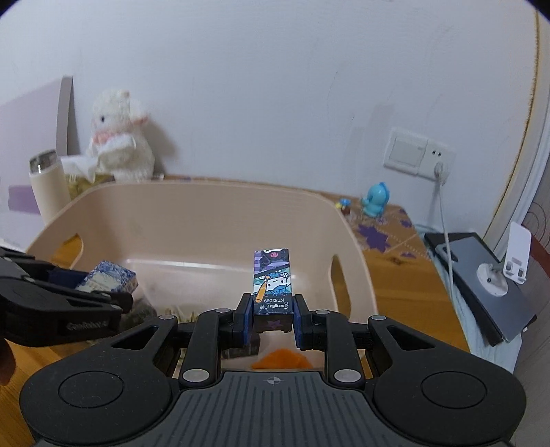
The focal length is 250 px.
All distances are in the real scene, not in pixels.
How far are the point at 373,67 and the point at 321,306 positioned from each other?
17.47 inches

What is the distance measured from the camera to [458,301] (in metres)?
0.397

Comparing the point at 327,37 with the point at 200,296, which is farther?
the point at 327,37

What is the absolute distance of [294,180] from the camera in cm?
55.2

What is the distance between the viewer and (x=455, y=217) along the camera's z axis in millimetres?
551

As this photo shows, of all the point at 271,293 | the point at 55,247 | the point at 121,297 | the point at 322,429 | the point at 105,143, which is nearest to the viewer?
the point at 322,429

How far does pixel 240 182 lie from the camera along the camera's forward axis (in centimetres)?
56.3

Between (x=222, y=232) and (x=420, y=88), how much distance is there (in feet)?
1.556

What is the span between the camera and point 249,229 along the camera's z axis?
0.979ft

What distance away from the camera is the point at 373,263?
14.82 inches

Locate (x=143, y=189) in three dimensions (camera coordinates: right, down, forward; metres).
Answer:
(-0.151, -0.060, 0.268)

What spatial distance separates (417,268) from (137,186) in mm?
423

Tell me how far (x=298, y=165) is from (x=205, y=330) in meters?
0.493

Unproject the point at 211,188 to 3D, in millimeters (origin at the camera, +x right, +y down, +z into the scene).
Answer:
(-68, -58, 273)

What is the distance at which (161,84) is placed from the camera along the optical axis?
43.5 centimetres

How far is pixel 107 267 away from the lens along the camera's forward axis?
19.7 cm

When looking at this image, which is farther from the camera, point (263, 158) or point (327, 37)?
point (263, 158)

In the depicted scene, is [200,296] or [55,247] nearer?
[55,247]

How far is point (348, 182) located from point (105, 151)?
1.655 ft

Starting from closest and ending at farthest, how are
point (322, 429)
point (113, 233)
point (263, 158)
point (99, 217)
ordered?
point (322, 429) < point (99, 217) < point (113, 233) < point (263, 158)

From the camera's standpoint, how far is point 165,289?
0.964 ft

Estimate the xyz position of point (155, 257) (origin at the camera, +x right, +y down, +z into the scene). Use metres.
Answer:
(-0.159, 0.022, 0.321)

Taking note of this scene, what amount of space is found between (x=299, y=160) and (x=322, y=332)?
18.78 inches
